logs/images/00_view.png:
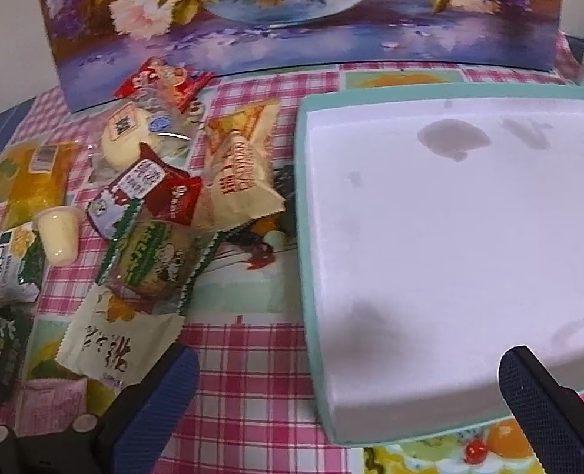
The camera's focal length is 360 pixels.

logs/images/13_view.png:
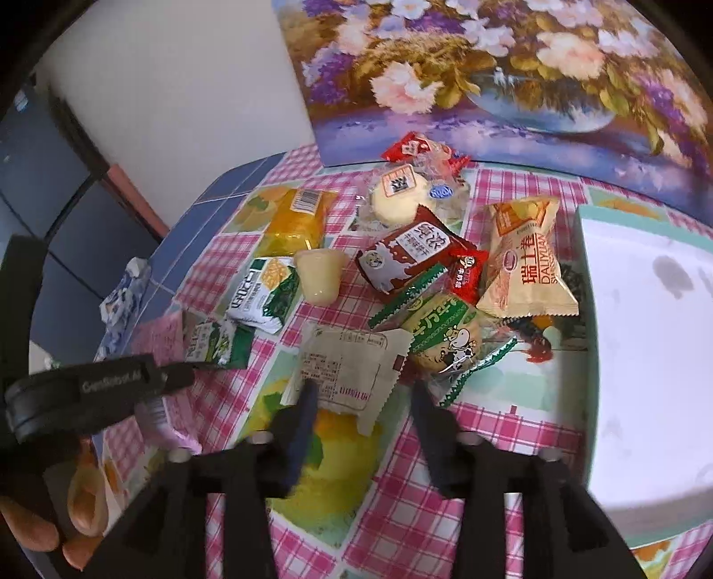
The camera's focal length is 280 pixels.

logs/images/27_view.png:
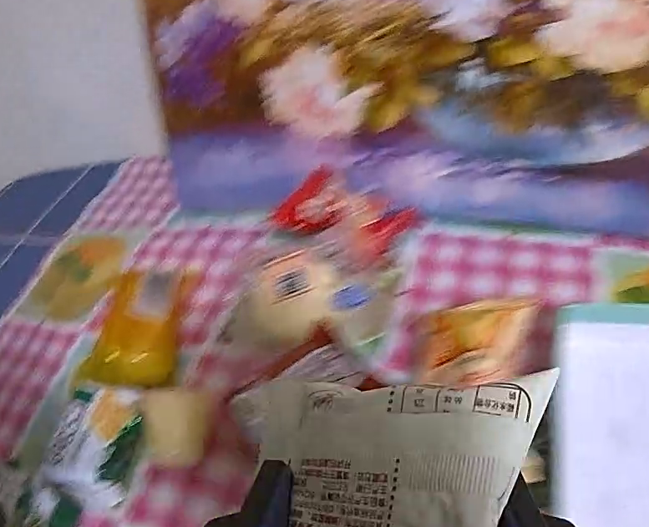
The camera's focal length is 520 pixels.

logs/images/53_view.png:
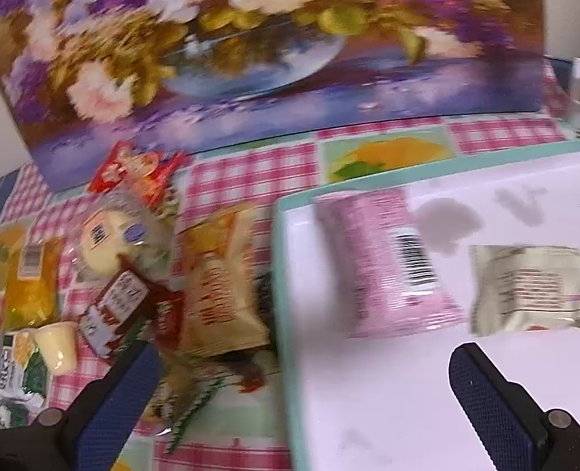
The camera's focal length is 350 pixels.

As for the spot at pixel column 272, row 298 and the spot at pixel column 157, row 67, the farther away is the spot at pixel column 157, row 67.
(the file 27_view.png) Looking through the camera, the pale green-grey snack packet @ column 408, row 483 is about 95 millimetres away.
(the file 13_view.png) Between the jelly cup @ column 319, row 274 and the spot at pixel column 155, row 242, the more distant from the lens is the spot at pixel column 155, row 242.
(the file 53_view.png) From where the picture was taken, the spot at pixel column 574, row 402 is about 138 millimetres away.
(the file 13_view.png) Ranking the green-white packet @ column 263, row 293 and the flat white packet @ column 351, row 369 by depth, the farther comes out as the green-white packet.
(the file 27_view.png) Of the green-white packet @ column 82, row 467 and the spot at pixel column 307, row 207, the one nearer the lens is the green-white packet @ column 82, row 467.
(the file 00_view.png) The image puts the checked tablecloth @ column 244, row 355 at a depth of 191 millimetres.
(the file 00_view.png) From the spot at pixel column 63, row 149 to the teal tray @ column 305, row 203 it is 270 millimetres.
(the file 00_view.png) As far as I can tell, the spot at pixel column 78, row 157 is 335 millimetres from the camera.
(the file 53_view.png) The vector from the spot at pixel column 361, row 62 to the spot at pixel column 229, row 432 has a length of 299 millimetres.
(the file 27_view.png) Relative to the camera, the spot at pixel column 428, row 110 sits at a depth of 338 millimetres.
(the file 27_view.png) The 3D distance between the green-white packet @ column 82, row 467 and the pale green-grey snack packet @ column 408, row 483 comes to 230 millimetres.
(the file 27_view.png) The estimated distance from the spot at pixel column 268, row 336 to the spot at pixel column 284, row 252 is 50 millimetres.
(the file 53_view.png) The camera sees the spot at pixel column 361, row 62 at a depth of 268 millimetres.
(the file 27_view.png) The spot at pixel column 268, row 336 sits 298 millimetres from the camera.
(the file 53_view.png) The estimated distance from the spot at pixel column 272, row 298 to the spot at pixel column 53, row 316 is 219 millimetres.
